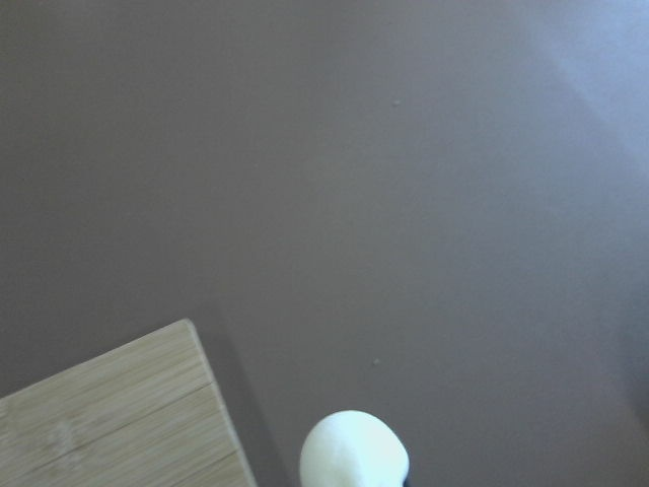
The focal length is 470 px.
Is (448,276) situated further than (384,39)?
No

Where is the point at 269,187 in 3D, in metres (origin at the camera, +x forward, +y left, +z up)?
(0.283, 0.033, 0.035)

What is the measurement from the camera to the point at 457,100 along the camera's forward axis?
0.333 metres

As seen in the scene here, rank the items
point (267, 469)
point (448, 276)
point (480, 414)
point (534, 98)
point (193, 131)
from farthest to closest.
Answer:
point (534, 98)
point (193, 131)
point (448, 276)
point (480, 414)
point (267, 469)

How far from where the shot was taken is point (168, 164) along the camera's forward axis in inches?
11.03

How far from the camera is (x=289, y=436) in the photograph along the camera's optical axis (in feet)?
0.730

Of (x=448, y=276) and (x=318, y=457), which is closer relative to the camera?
(x=318, y=457)

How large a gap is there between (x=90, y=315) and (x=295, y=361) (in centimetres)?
10.5

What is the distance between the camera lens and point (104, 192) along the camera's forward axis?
267 mm

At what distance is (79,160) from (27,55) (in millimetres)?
92

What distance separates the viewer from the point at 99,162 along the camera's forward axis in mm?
275

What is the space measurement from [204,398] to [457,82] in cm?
27.2

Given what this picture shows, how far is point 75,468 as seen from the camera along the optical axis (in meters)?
0.192

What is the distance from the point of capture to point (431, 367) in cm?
24.7

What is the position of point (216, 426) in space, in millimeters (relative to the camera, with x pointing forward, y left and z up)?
(206, 47, -79)

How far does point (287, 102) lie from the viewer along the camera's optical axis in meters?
0.312

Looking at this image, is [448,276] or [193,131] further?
[193,131]

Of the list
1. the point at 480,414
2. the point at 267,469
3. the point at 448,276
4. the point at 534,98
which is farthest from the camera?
the point at 534,98

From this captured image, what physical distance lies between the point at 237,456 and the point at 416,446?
0.087 metres

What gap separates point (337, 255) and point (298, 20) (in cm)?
19.0

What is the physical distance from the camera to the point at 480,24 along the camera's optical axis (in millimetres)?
371

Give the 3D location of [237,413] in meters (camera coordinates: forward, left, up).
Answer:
(0.224, 0.041, -0.080)

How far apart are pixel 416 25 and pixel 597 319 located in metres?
0.245
